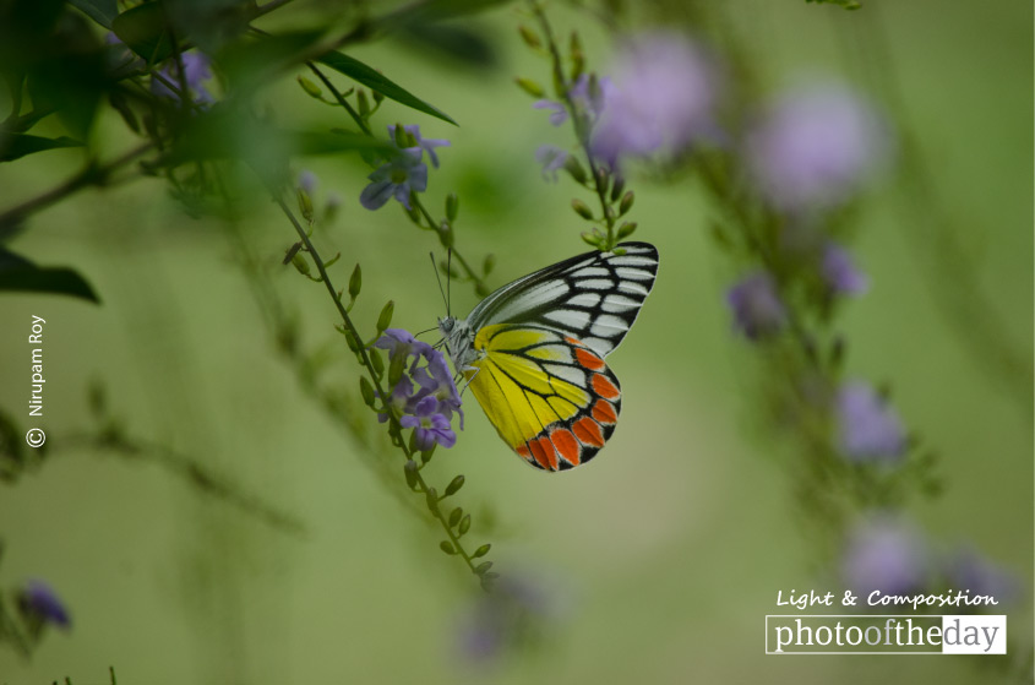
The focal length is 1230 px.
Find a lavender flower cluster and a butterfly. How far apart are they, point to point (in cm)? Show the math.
Lavender flower cluster: pixel (805, 257), depth ≈ 26.3 cm
Butterfly: pixel (554, 353), depth ≈ 25.3 cm
Difference in the image plane ≈ 5.8 cm
Depth difference = 26.3 - 25.3 = 1.0 cm
Distance = √(difference in the image plane² + depth difference²) = √(5.8² + 1.0²) = 5.9 cm
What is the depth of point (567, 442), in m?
0.25
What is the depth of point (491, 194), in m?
0.21
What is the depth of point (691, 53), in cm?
29.4
